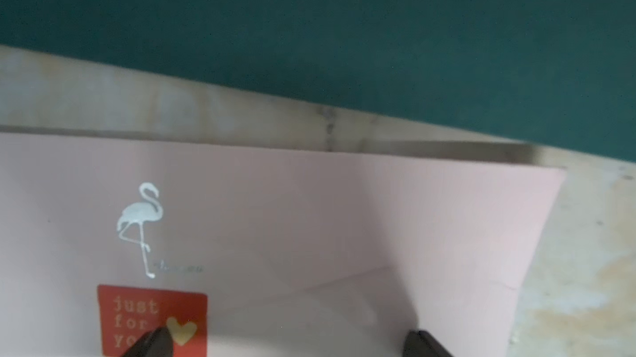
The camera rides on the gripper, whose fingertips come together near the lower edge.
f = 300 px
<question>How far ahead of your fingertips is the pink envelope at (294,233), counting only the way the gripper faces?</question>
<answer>0.8 cm</answer>
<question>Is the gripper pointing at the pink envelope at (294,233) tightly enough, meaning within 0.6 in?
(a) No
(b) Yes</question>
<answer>a</answer>
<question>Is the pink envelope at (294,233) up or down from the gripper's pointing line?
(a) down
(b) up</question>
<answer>b</answer>
